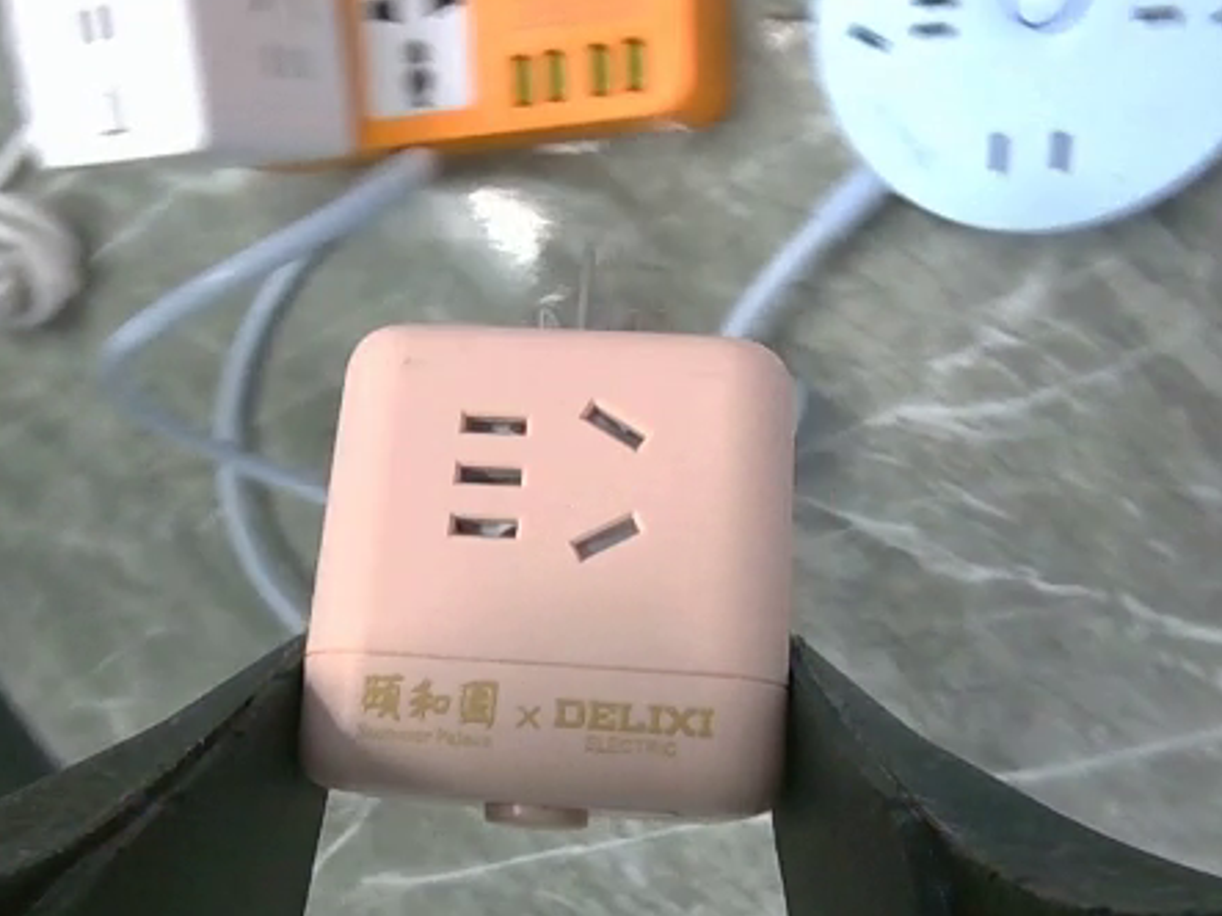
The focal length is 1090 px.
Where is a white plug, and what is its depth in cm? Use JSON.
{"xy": [169, 12], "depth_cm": 24.9}
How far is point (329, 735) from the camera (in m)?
0.124
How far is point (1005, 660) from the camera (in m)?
0.295
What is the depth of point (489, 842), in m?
0.383
